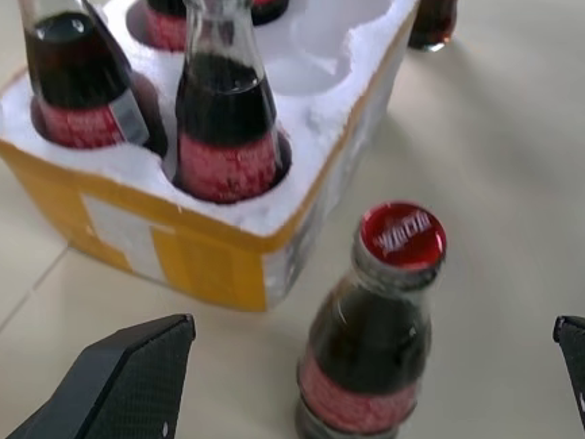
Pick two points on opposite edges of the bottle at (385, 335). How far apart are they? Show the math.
Physical span ≈ 4.4 cm
Endpoints: (317, 314), (429, 350)
Span in the image = sqrt((429 - 317)^2 + (350 - 314)^2) = 118 px
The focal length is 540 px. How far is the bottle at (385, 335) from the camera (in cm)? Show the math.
Distance from the camera = focal length * physical span / span in the image = 540 * 4.4 / 118 = 20.1 cm
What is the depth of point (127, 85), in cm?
26.1
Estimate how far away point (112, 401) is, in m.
0.068
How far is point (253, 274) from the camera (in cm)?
27.5
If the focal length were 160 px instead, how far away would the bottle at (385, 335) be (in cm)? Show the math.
Distance from the camera = focal length * physical span / span in the image = 160 * 4.4 / 118 = 6.0 cm
